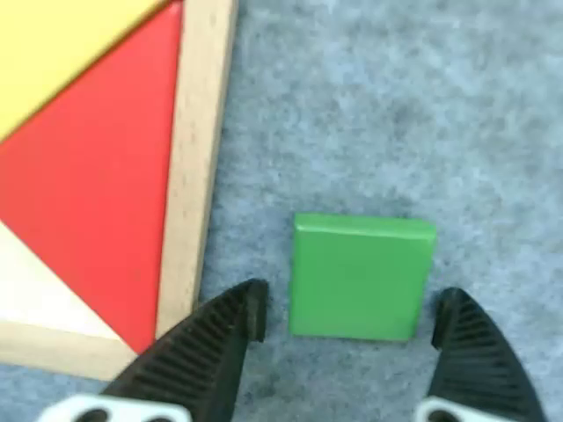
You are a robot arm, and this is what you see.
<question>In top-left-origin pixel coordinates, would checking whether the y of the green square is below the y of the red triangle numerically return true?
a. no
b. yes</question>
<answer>a</answer>
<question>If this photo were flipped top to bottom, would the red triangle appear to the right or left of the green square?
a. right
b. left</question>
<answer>b</answer>
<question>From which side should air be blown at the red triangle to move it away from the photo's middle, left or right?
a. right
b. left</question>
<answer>a</answer>
